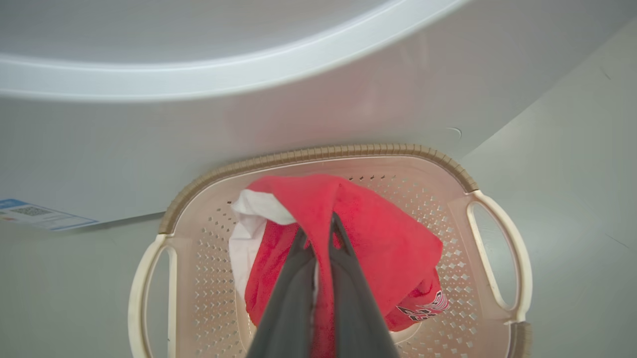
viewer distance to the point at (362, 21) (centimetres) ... 11.4
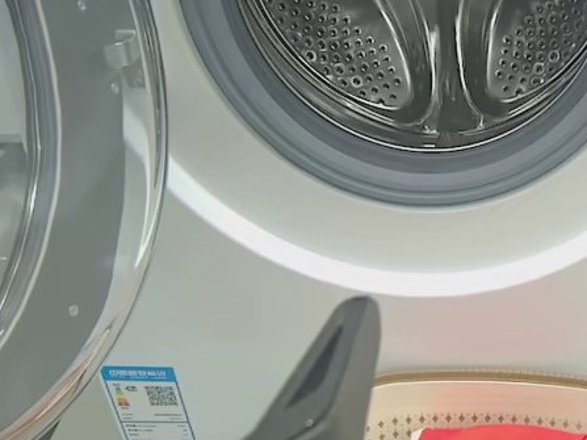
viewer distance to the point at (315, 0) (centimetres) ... 51.2
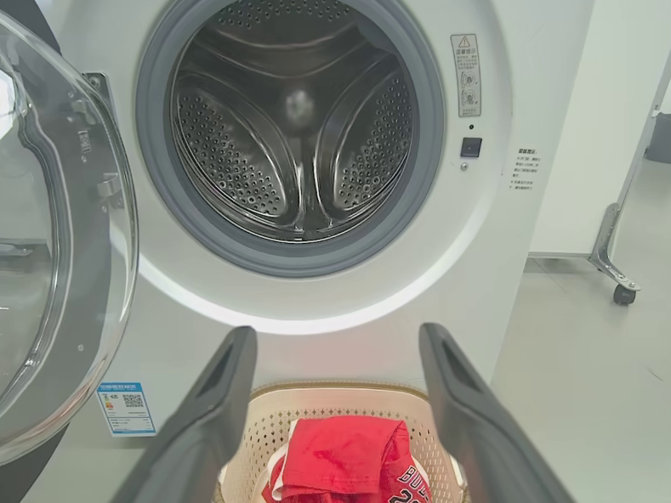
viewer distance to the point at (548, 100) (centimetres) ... 42.6
